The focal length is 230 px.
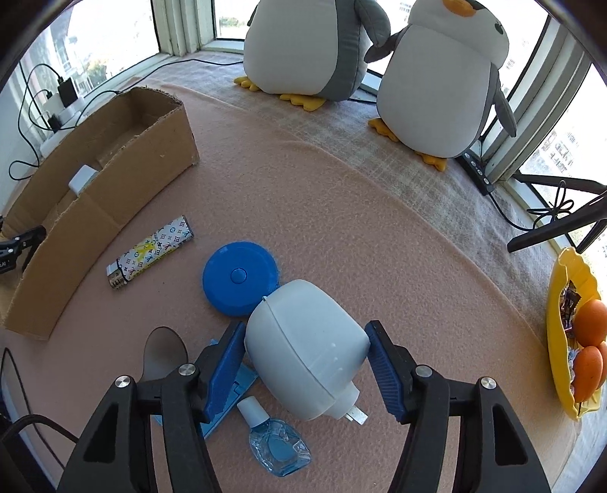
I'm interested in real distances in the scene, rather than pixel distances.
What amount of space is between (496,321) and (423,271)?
0.092m

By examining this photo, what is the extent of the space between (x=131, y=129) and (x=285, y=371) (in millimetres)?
336

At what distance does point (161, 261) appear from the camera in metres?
0.154

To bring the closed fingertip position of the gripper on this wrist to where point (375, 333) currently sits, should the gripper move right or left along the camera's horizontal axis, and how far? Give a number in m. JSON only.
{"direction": "right", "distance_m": 0.032}

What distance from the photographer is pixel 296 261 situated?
0.162 metres

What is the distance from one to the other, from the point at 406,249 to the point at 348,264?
0.052 metres

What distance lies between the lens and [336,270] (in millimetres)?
162

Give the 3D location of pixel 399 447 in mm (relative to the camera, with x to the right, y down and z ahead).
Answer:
(65, 127, 115)

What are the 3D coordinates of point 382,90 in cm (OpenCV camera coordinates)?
(8.5, -18.9, 19.3)

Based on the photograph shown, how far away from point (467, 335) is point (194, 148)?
284 mm

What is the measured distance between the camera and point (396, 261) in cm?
16.9

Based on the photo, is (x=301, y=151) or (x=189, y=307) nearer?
(x=189, y=307)

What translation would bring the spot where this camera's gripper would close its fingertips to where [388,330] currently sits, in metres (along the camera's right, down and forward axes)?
(0.056, 0.009, 0.019)

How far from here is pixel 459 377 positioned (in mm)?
136

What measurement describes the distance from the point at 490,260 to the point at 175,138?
31.0 centimetres

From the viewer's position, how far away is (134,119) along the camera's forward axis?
20.4cm

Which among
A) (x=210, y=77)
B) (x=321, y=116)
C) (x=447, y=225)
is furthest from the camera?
(x=210, y=77)

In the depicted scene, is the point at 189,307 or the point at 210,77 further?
the point at 210,77

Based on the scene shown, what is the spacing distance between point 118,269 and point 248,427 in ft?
0.482

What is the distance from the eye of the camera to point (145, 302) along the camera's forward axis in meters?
0.140

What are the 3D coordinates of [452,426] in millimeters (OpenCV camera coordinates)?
(113, 125, 120)

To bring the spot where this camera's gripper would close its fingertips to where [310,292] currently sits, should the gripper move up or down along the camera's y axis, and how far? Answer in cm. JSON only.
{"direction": "up", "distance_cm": 2.3}

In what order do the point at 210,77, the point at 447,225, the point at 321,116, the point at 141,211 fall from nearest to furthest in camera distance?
the point at 141,211, the point at 447,225, the point at 321,116, the point at 210,77

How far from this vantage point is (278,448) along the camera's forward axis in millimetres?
103

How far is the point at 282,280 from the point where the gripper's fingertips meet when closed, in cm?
4.0

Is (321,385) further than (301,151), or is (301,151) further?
(301,151)

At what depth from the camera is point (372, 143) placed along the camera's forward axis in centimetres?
22.4
